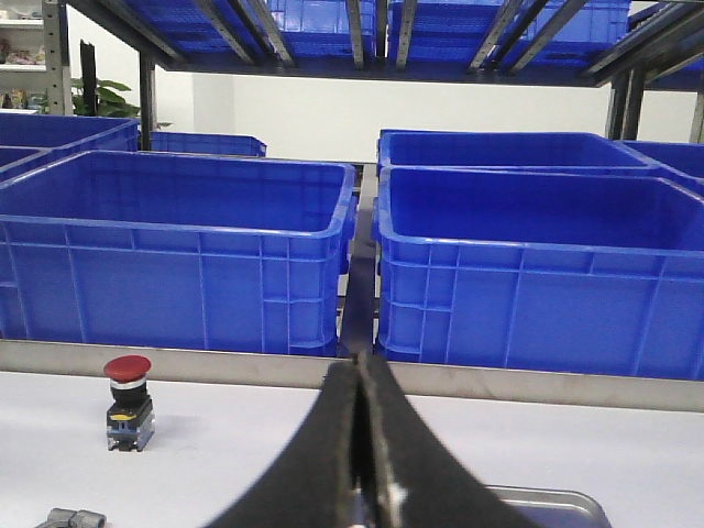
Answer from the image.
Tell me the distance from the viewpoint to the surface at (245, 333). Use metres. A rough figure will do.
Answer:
Approximately 0.60 m.
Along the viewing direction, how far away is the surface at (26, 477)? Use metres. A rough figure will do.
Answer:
It's 0.44 m away.
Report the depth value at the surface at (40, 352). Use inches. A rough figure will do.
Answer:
Roughly 24 in from the viewpoint.
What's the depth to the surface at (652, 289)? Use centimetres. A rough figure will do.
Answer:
The surface at (652, 289) sits about 54 cm away.
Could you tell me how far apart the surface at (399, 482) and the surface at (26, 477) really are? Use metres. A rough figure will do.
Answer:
About 0.48 m apart.
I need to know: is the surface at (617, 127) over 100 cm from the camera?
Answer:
Yep
